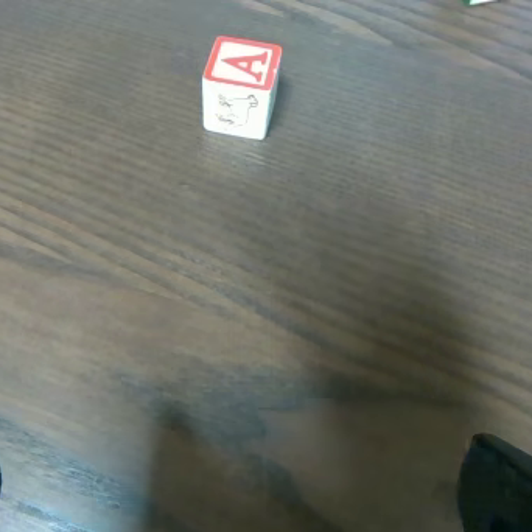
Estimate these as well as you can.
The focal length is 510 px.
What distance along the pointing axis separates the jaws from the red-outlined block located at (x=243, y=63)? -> Approximately 16.9 cm.
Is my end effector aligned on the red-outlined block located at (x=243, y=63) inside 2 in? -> No.
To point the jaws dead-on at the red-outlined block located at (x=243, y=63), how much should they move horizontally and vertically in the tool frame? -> 0.9 cm right / 6.1 cm up.
